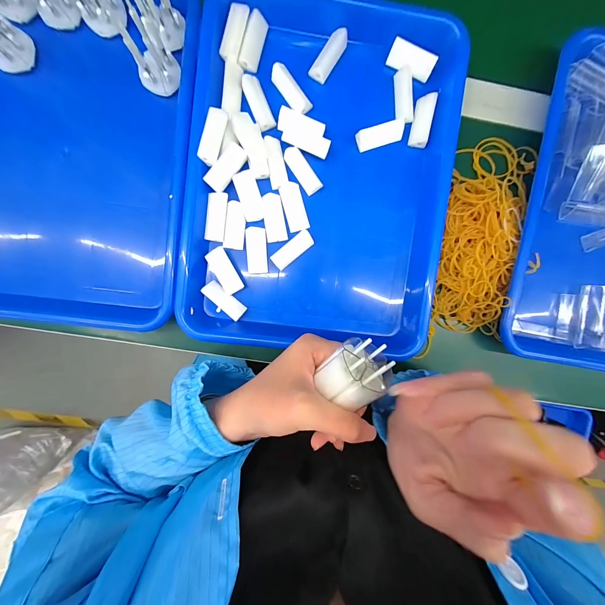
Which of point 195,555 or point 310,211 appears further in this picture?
point 310,211

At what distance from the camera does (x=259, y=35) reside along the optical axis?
249 mm

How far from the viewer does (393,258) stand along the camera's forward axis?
0.913 feet

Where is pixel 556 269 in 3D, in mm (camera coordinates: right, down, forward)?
(286, -38, 292)

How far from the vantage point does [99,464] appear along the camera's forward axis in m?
0.252

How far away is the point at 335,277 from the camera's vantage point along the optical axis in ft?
0.903

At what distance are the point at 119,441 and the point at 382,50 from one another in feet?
1.507

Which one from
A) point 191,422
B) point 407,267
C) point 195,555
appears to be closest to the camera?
point 195,555

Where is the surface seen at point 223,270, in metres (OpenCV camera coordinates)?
(-0.079, -0.032, 0.257)

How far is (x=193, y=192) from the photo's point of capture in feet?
0.789

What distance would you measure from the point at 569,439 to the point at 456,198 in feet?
0.795

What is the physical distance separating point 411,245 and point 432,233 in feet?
0.080

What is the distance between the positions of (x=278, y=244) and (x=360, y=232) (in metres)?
0.089

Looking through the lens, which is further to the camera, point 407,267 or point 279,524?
point 407,267

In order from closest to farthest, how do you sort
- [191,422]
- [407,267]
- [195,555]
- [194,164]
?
1. [195,555]
2. [191,422]
3. [194,164]
4. [407,267]

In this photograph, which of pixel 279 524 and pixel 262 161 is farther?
pixel 262 161

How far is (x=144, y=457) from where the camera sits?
0.226 meters

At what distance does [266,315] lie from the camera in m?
0.277

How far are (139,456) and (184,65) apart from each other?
1.159 feet

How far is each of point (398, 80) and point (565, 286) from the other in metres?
0.292

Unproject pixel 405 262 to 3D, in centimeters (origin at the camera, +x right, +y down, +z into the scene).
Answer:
(11.1, -4.2, 27.8)

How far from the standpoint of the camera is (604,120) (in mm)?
255

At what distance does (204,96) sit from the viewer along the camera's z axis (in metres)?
0.239
